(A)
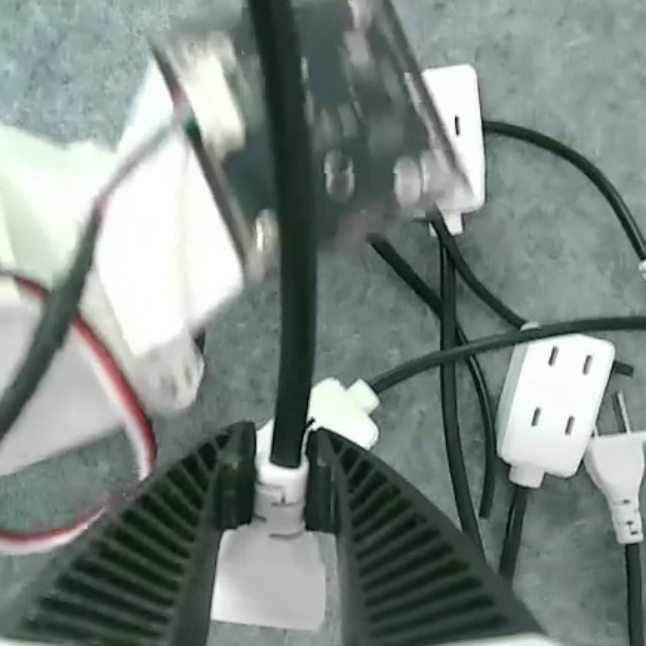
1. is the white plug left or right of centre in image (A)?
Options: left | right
right
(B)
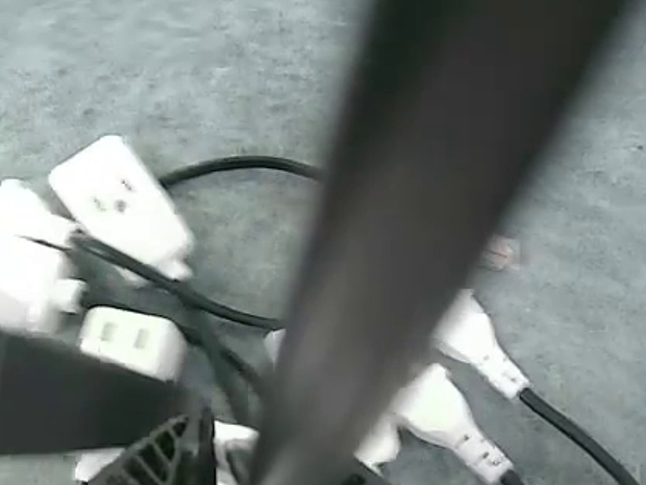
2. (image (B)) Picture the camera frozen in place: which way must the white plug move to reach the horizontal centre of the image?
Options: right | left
right
